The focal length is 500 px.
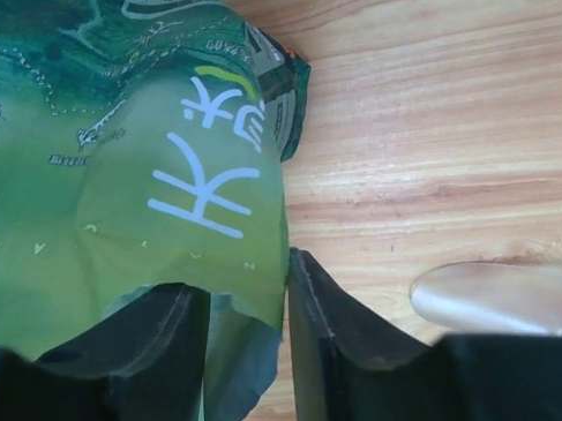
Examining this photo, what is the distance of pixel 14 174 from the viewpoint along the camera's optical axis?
0.15 meters

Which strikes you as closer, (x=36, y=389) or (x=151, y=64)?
(x=36, y=389)

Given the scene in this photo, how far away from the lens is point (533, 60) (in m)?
0.29

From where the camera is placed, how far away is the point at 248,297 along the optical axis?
0.411ft

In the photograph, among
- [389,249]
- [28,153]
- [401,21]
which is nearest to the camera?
[28,153]

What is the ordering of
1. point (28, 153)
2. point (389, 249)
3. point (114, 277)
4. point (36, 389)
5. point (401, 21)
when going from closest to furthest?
point (36, 389) → point (114, 277) → point (28, 153) → point (401, 21) → point (389, 249)

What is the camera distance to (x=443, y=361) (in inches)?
1.48

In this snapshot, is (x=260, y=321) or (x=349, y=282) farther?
(x=349, y=282)

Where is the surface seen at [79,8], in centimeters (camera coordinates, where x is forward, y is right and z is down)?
(20.7, -8.8, -8.8)

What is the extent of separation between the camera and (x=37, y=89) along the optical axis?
0.17 meters

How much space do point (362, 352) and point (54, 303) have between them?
95mm

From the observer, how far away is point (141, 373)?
0.06 meters

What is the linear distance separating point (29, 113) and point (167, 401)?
12.7 centimetres

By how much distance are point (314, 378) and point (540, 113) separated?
0.910 ft

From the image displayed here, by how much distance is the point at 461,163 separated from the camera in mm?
320

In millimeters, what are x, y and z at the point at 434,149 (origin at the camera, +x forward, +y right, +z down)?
(318, 96, -39)

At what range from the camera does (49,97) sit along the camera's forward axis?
0.559 feet

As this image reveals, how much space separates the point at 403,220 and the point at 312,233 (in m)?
0.06

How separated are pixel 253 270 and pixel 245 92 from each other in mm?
59

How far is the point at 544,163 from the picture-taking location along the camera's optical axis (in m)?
0.32

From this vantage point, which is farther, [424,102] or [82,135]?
[424,102]

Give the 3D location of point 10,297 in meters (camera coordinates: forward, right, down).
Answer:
(0.133, -0.075, 0.024)

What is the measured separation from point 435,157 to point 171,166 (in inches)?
8.93
